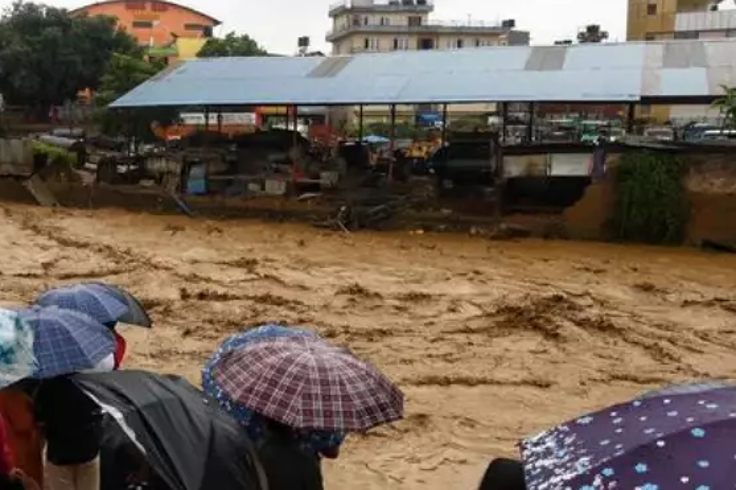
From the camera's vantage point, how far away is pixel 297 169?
70.6 feet

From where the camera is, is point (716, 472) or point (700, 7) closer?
point (716, 472)

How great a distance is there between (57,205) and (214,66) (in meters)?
5.49

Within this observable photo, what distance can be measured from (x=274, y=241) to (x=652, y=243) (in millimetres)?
7065

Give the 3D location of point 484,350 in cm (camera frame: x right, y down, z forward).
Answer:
(129, 122, 1110)

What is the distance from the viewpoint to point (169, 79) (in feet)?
78.0

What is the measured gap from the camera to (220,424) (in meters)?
2.85

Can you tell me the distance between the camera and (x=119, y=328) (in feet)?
34.1

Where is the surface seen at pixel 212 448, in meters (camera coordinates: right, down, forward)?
(-0.46, 0.61, 2.74)

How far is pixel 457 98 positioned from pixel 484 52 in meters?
3.42

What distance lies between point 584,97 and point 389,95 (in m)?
3.99

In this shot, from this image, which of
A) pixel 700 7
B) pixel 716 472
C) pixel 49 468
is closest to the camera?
pixel 716 472

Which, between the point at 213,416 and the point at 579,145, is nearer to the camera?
the point at 213,416

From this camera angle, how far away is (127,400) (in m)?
2.80

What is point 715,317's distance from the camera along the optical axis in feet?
43.4

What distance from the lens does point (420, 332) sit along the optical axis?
468 inches

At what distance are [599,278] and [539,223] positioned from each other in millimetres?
3843

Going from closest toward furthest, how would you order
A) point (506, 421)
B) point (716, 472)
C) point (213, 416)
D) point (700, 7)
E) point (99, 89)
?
point (716, 472)
point (213, 416)
point (506, 421)
point (99, 89)
point (700, 7)

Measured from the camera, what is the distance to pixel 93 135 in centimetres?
3514

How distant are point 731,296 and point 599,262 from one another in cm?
275

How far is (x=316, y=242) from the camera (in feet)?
60.9

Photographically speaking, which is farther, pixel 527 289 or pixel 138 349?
pixel 527 289

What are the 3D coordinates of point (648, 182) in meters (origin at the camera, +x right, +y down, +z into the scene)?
(5.07, -1.13, 18.61)
